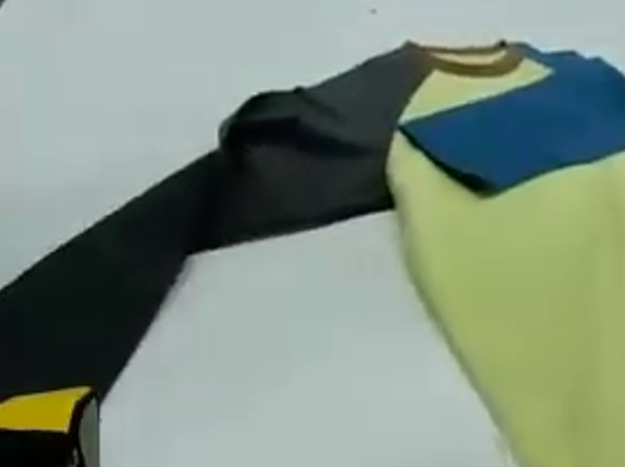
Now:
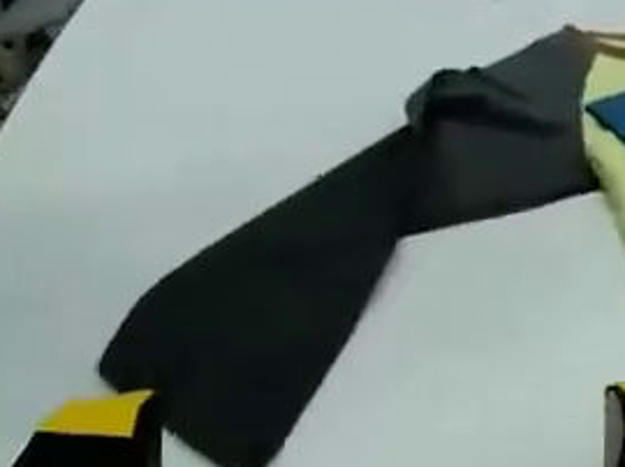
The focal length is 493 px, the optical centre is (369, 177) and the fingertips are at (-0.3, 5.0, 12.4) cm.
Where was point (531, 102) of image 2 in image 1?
[344, 123]
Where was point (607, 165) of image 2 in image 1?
[404, 185]
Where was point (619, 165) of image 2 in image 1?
[418, 185]
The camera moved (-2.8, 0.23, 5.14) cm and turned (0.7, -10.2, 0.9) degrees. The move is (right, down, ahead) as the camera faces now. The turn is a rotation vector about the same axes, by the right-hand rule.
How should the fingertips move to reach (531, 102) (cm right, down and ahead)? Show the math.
Match in image 1: (344, 123)
Lens distortion: too large to triangulate
Depth ≈ 32.7 cm
Right of the camera ≈ 11.2 cm
Down from the camera ≈ -5.2 cm
Offset = (right, down, depth) - fingertips = (11.2, -5.2, 32.7) - (-0.3, 5.0, 12.4) = (11.5, -10.2, 20.3) cm
Would closing now pinch that exact spot? no
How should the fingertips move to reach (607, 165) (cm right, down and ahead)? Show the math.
Match in image 1: (404, 185)
Lens distortion: too large to triangulate
Depth ≈ 27.1 cm
Right of the camera ≈ 14.2 cm
Down from the camera ≈ -0.8 cm
Offset = (right, down, depth) - fingertips = (14.2, -0.8, 27.1) - (-0.3, 5.0, 12.4) = (14.5, -5.8, 14.7) cm
Would closing now pinch that exact spot? no
